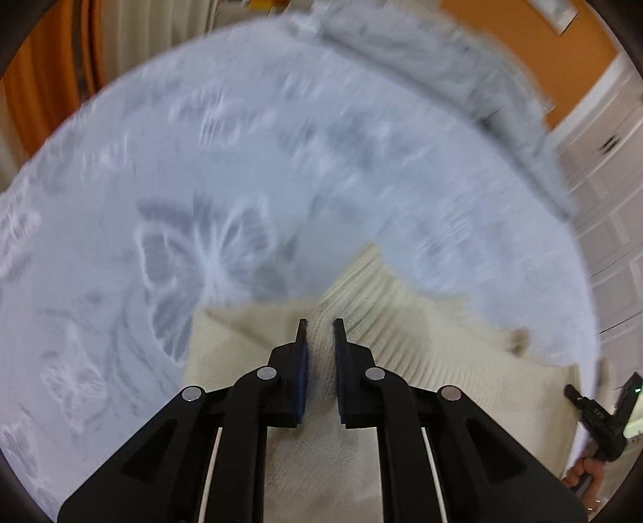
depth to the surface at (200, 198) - 0.18 m
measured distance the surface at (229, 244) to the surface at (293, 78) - 0.34 m
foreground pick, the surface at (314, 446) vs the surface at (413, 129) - The surface at (314, 446)
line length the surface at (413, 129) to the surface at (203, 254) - 0.41 m
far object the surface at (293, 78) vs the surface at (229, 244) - The surface at (293, 78)
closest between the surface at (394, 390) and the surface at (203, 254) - The surface at (394, 390)
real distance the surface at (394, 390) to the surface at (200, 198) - 0.19 m
